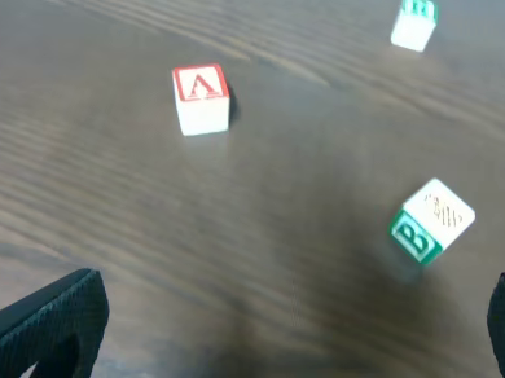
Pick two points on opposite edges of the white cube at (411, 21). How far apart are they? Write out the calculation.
Actual size: about 3.1 cm
Endpoints: (398, 17), (434, 29)
Size in pixels = sqrt((434 - 398)^2 + (29 - 17)^2) = 38 px
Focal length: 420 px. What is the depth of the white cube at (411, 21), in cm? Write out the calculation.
Distance = focal length * actual size / size in pixels = 420 * 3.1 / 38 = 34.3 cm
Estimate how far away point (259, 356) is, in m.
0.199
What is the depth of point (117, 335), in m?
0.196
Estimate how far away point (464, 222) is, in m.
0.227
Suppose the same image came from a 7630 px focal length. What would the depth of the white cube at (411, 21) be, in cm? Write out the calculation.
Distance = focal length * actual size / size in pixels = 7630 * 3.1 / 38 = 622.4 cm
